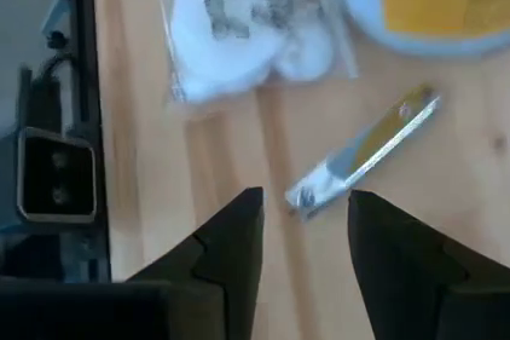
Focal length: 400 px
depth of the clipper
17 cm.

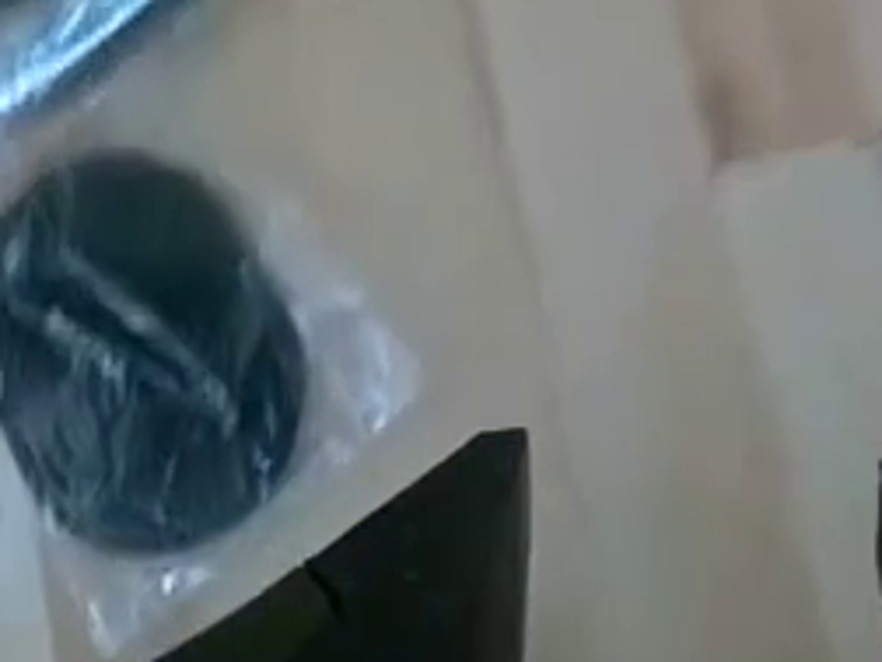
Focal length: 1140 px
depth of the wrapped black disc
25 cm.

